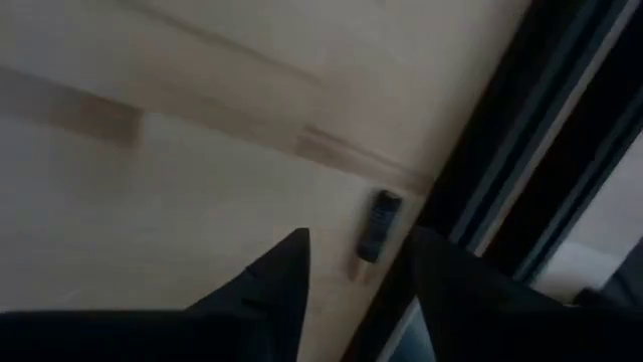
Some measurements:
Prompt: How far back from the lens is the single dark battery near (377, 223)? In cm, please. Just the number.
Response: 14.7

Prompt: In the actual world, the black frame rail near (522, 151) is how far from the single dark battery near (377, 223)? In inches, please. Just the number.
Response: 2.6

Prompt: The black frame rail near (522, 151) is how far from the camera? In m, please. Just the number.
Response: 0.132

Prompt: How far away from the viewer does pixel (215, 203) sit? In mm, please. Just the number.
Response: 121

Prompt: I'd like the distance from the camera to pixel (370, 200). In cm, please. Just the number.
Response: 14.1

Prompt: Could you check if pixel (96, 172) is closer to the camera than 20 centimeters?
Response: yes

